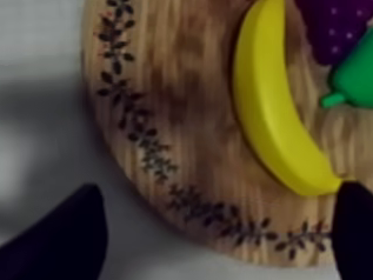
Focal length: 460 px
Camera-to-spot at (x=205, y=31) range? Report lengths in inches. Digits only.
11.9
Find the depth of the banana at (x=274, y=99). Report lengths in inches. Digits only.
10.6
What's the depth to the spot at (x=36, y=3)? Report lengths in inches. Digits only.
11.1
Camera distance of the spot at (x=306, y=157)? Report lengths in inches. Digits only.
10.8
